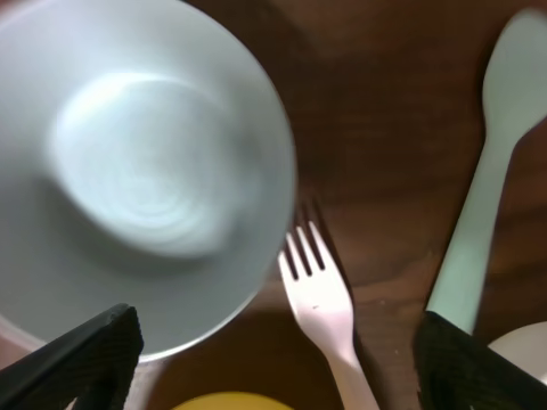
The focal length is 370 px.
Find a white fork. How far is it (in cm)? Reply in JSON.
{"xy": [319, 301], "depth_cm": 16.4}
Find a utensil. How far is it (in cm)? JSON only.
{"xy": [524, 78], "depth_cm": 16.1}
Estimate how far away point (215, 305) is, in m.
0.132
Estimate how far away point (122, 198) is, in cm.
15.9
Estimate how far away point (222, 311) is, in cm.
12.8
